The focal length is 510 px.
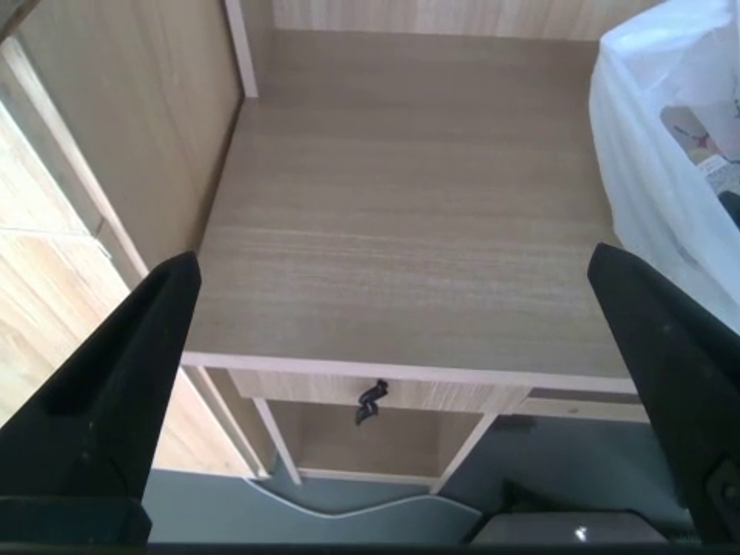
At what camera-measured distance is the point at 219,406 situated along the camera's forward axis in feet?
2.022

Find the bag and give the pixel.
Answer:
(716, 170)

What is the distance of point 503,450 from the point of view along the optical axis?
1091mm

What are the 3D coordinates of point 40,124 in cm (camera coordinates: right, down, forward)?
(-17.8, -8.3, 26.6)

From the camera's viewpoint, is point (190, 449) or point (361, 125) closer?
point (361, 125)

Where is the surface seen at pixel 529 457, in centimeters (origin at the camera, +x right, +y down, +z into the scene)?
(34.1, 38.5, 108.7)

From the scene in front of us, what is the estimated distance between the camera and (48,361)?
52.4cm

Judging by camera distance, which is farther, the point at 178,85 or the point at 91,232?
the point at 178,85

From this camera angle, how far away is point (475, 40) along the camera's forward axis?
0.671 meters

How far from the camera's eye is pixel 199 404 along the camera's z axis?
0.609 m

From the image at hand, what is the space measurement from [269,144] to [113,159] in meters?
0.233

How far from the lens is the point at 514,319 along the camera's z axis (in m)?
0.439

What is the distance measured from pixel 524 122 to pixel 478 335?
0.285 meters

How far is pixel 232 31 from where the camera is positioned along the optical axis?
0.517 metres

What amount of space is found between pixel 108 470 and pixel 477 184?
486 millimetres

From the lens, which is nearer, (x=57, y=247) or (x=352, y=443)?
(x=57, y=247)

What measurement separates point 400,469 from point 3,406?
65.3cm

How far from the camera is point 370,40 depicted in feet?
2.167
